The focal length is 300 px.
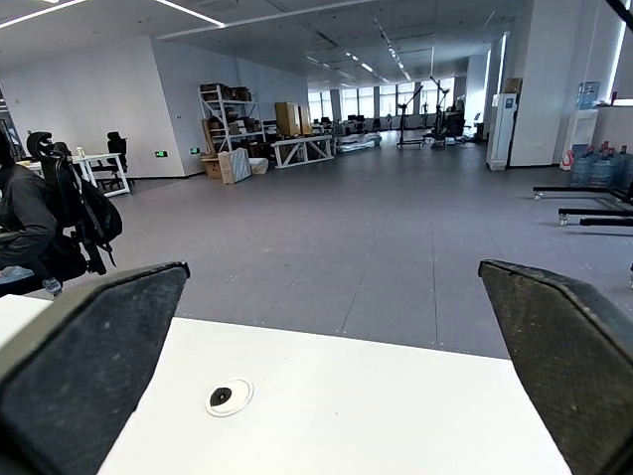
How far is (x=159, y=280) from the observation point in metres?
0.086

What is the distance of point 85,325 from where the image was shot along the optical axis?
6.2 cm

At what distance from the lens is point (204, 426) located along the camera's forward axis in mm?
348

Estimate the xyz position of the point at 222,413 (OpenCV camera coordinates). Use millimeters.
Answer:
(-114, 213, 361)

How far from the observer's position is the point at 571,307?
0.199 ft

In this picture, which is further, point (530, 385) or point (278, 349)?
point (278, 349)

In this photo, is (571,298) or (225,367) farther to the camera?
(225,367)

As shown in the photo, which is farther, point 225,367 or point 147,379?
point 225,367

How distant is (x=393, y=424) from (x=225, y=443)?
0.187m

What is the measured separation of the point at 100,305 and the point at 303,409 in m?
0.348

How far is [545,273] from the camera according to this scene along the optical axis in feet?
0.237

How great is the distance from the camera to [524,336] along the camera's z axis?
2.98 inches

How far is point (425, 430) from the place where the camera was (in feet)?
1.044

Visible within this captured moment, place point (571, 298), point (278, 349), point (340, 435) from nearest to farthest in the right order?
point (571, 298)
point (340, 435)
point (278, 349)

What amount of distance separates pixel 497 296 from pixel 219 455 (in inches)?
13.77

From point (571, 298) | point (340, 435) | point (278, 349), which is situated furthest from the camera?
point (278, 349)

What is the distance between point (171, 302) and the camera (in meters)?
0.091

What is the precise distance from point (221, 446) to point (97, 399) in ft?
1.084

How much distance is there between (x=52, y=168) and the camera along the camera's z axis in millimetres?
1345

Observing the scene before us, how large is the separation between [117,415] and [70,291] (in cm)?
3.0

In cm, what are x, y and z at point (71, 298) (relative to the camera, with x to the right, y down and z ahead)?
(-5.1, 1.3, 6.5)

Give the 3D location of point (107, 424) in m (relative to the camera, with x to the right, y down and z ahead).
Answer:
(-0.046, 0.041, 0.066)

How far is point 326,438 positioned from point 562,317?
1.090 ft
